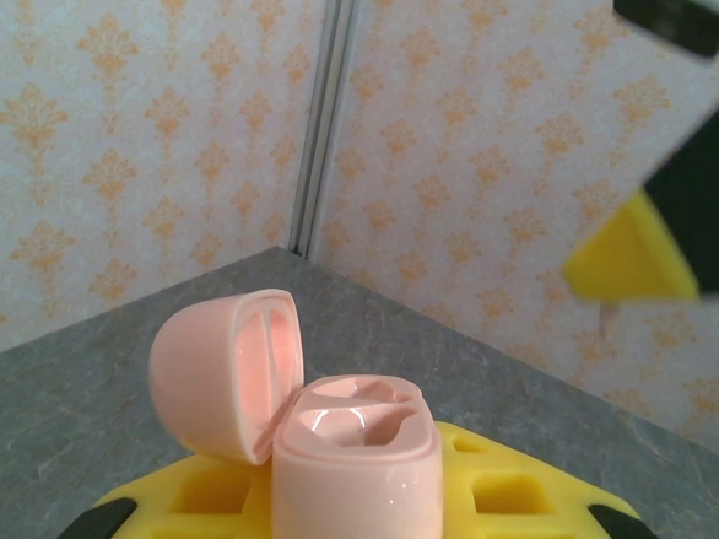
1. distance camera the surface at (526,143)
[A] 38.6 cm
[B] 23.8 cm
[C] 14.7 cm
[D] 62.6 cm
[D] 62.6 cm
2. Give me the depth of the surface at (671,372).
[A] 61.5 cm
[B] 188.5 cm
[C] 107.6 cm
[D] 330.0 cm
[A] 61.5 cm
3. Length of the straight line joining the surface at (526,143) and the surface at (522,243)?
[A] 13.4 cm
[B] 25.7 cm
[A] 13.4 cm
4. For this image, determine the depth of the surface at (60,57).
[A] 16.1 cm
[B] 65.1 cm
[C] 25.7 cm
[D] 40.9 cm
[D] 40.9 cm
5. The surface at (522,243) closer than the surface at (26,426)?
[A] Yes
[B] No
[B] No
